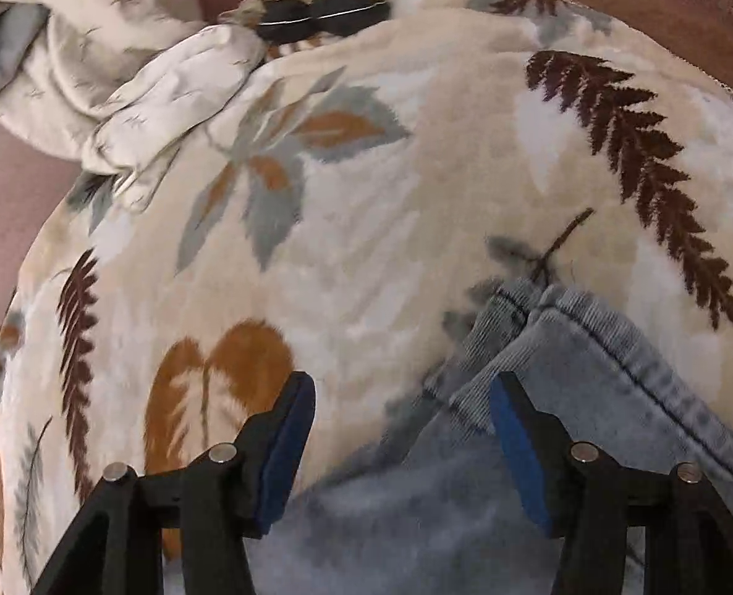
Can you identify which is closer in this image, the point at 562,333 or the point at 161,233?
the point at 562,333

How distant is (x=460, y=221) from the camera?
0.17m

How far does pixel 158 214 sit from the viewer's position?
0.24m

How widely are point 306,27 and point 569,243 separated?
25.4 cm

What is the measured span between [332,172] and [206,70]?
6.01 inches

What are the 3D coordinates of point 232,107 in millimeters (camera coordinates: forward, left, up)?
(252, 107, 144)

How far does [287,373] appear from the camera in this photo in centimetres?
17.3

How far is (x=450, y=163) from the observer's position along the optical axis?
0.19 metres

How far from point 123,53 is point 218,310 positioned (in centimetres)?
25.9

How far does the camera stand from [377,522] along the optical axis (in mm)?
126

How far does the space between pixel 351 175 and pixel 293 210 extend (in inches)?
1.45

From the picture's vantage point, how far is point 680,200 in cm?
14.0

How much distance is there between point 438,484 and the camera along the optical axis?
0.13 m

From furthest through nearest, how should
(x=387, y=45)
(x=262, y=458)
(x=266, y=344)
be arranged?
(x=387, y=45), (x=266, y=344), (x=262, y=458)

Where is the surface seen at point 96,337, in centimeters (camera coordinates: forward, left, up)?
(22.0, 19.6, -3.0)

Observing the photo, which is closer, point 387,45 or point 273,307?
point 273,307

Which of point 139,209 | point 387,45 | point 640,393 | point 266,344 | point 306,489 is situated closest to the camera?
point 640,393

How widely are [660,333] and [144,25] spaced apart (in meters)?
0.41

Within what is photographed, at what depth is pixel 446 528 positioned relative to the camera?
0.389 feet

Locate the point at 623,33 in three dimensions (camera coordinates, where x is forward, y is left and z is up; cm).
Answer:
(16.8, -17.5, 18.5)

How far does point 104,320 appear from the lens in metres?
0.22

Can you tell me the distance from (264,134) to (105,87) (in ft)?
0.59
